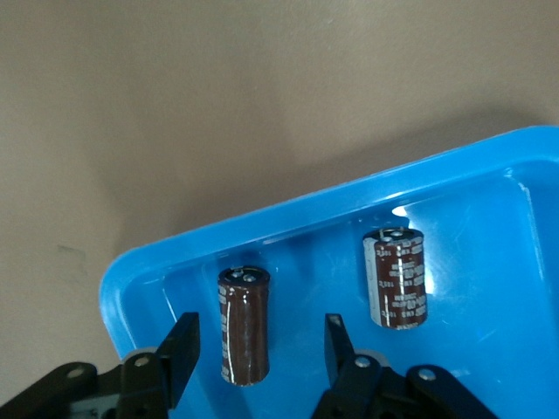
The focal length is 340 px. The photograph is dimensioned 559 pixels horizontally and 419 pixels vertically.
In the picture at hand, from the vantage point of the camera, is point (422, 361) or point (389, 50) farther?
point (422, 361)

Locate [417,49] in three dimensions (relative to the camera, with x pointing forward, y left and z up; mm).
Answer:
(170, -68, 83)

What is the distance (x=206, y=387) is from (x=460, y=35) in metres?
0.25

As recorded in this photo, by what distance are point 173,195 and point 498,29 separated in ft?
0.63

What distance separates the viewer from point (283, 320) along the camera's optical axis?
0.21 m

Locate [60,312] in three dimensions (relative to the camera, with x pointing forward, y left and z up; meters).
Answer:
(0.232, 0.153, -0.069)

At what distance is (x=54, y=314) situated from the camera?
23.3cm

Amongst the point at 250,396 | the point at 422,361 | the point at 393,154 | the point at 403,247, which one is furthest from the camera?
the point at 250,396

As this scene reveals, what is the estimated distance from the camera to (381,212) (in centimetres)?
18.6

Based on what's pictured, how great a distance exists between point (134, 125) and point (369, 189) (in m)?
0.14

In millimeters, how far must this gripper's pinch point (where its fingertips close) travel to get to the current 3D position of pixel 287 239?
58

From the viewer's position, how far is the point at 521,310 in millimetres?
188

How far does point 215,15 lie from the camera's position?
0.584 ft

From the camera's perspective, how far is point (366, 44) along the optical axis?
0.17 metres

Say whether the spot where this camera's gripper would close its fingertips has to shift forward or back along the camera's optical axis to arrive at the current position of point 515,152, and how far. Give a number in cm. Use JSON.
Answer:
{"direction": "back", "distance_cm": 2.1}

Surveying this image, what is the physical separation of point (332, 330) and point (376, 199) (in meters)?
0.06

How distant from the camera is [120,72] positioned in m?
0.19

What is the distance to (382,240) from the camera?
0.17 m

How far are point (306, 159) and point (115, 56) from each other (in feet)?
0.40

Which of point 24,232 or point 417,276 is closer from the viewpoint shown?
point 417,276

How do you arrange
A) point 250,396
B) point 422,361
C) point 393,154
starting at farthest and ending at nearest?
1. point 250,396
2. point 422,361
3. point 393,154

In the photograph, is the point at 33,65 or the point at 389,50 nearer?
the point at 389,50

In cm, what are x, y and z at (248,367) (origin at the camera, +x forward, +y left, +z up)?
(18.7, 1.9, -8.5)

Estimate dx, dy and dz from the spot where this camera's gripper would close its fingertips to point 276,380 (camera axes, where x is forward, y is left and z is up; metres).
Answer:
(0.055, -0.007, -0.046)

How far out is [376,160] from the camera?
0.18m

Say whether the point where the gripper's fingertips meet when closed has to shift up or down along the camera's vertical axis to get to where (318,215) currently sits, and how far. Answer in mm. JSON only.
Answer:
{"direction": "up", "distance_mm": 61}

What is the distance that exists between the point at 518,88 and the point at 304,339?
18.0 cm
